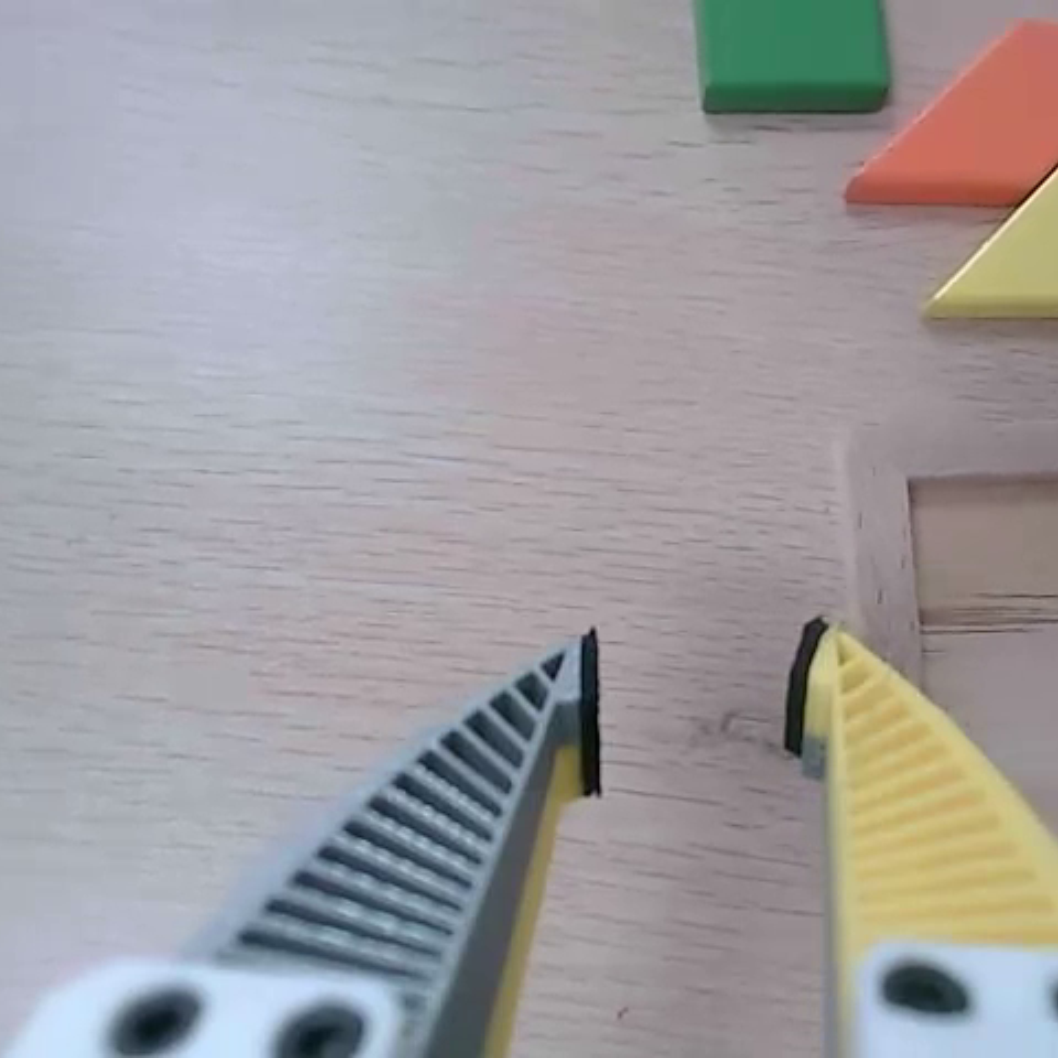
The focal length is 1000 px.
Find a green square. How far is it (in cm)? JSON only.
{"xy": [792, 49], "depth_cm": 18.9}
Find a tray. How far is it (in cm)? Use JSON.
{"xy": [880, 554], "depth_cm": 17.6}
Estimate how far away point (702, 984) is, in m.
0.16
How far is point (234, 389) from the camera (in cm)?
17.5
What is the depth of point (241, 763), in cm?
16.4
